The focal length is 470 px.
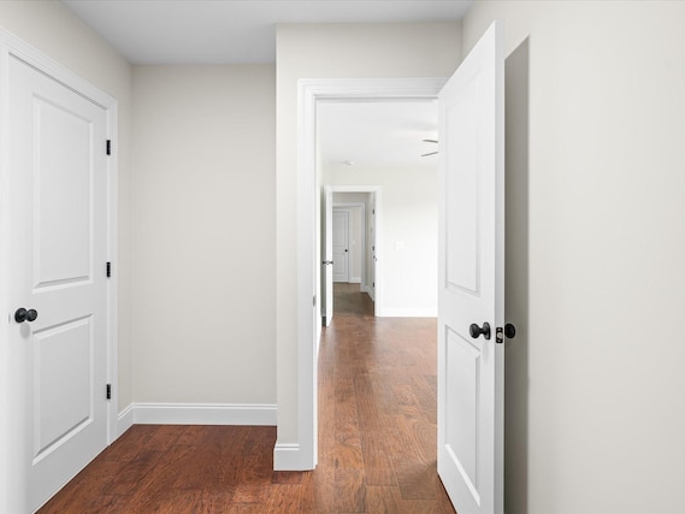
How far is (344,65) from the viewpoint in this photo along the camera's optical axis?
98.3 inches

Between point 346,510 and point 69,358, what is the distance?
161 centimetres

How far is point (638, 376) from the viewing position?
1103 millimetres

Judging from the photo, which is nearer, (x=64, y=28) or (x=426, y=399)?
(x=64, y=28)

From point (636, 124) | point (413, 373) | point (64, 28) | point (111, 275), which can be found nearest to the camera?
point (636, 124)

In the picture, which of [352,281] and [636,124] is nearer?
[636,124]

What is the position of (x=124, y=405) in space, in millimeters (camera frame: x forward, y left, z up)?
(3017, 1430, -971)

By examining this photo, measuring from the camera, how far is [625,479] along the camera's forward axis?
115 cm

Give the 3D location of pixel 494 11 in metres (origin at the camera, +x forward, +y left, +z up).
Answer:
(1.99, -0.64, 1.04)

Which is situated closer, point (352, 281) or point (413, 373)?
point (413, 373)

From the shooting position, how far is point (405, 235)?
7.75m

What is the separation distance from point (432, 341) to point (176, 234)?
12.2 feet

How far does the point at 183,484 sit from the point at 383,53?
2471mm

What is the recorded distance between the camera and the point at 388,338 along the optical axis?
5.94m

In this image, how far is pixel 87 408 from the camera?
2579 millimetres

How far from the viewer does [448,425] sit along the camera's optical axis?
2295 millimetres

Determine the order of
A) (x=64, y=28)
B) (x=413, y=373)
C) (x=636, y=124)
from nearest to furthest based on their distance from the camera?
(x=636, y=124) → (x=64, y=28) → (x=413, y=373)

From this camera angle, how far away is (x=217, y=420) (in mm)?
3126

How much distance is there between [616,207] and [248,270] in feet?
7.72

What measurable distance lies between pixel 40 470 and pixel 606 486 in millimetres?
2332

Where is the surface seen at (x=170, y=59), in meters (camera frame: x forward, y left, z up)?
(2.97, 1.11, 1.27)

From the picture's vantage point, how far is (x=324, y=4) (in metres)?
2.29

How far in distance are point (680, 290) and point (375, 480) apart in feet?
6.09
